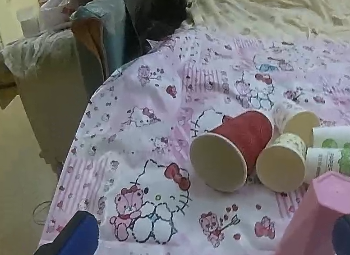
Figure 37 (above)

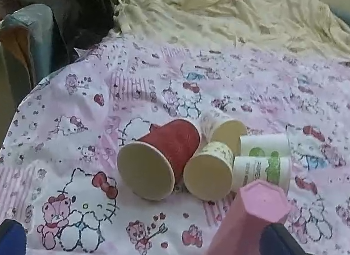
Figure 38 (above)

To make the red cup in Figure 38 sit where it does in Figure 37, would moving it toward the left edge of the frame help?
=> No.
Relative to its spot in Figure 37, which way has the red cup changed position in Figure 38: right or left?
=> Left.
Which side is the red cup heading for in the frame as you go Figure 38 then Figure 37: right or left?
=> Right.
